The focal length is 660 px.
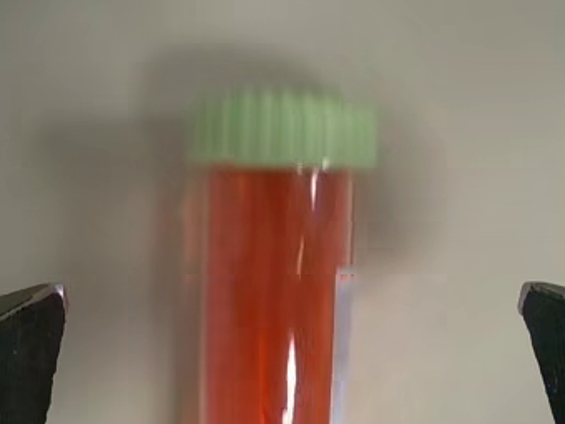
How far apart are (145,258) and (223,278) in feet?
0.082

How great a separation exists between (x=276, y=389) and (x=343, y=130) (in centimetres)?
4.8

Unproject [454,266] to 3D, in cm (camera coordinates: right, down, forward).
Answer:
(3.3, 1.1, 13.1)

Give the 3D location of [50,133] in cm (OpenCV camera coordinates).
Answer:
(-4.8, -1.6, 13.4)

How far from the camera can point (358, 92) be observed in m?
0.133

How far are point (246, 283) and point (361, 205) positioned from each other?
0.102 feet

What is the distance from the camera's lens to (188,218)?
0.444 feet

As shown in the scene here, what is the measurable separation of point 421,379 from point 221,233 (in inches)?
1.97

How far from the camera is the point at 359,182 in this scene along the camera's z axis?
0.436 ft

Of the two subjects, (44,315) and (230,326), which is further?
(230,326)

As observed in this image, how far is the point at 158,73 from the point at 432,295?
0.231ft

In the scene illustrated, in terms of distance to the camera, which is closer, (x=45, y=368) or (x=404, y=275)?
(x=45, y=368)

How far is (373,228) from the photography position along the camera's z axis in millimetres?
132

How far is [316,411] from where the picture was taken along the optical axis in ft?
0.395

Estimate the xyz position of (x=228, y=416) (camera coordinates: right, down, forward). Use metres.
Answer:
(-0.010, 0.037, 0.117)

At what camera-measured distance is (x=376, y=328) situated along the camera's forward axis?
13.2cm

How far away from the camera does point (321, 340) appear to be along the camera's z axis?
0.121 m

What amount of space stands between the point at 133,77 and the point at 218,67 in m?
0.017

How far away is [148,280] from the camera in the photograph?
135 mm

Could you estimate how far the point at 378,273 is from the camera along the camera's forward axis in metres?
0.132
